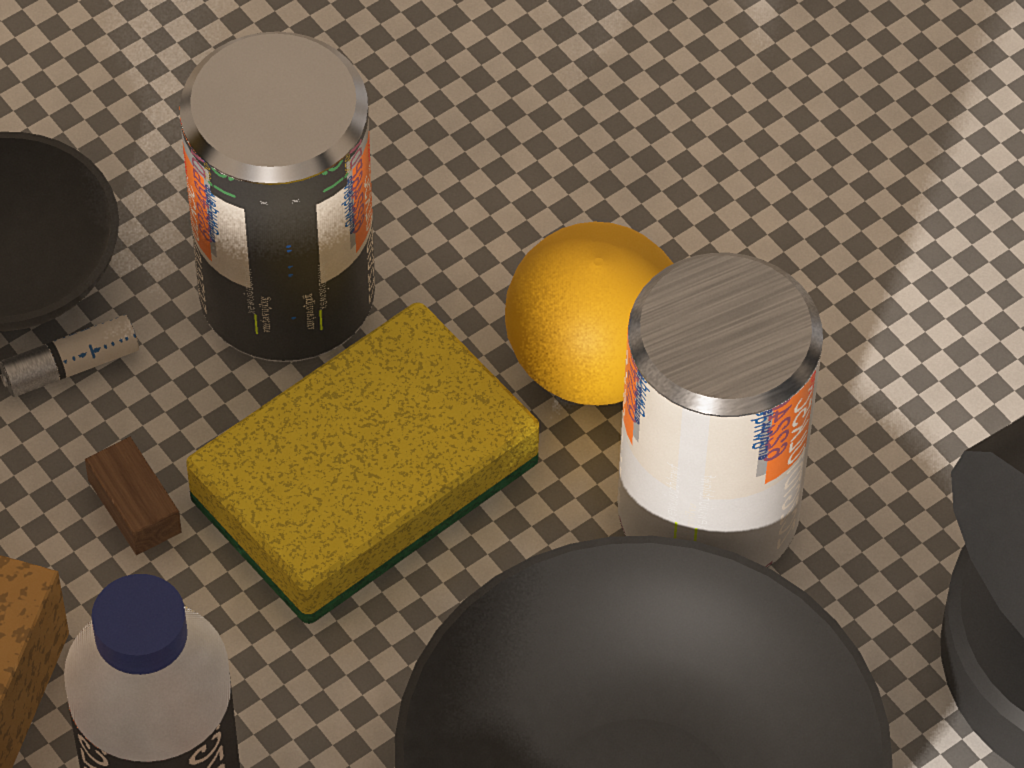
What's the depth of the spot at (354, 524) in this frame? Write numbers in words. Five feet
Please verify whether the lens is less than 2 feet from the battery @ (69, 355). No
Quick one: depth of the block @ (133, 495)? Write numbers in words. Five feet
